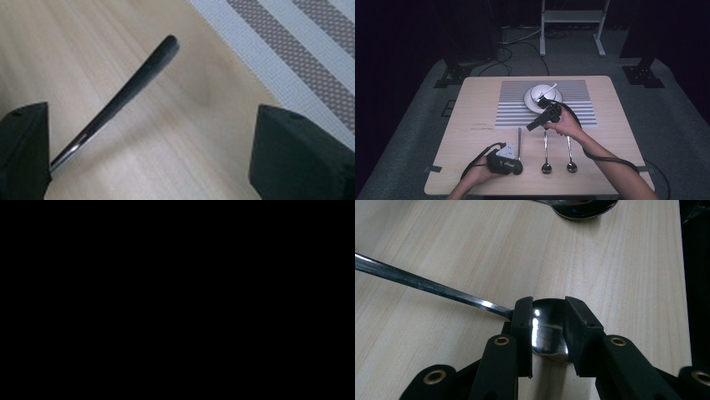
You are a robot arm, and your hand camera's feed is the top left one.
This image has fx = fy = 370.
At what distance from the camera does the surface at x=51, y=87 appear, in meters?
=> approximately 0.228 meters
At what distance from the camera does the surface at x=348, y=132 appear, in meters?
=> approximately 0.176 meters
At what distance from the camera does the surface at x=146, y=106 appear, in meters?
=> approximately 0.207 meters
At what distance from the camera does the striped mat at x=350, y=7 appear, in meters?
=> approximately 0.189 meters
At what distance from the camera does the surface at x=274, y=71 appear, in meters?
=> approximately 0.192 meters
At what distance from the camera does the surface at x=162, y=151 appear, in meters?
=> approximately 0.198 meters
